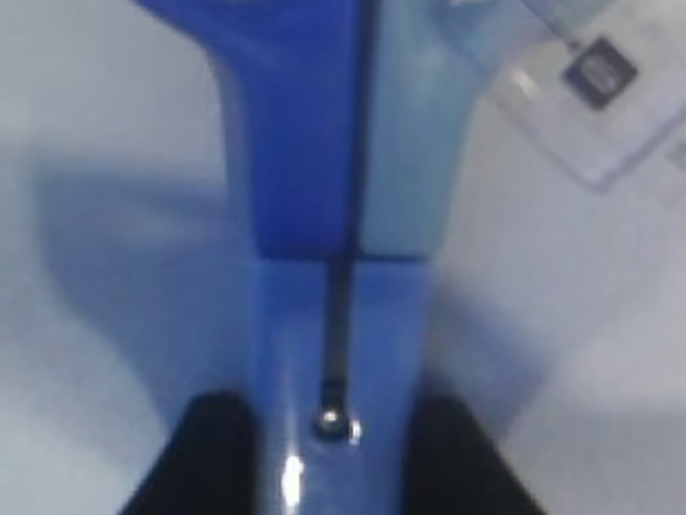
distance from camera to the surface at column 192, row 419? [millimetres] 114
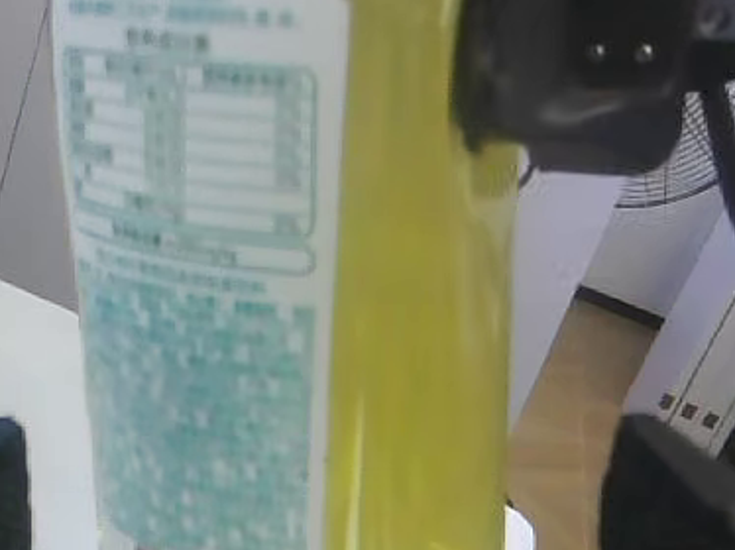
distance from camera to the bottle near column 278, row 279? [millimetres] 120
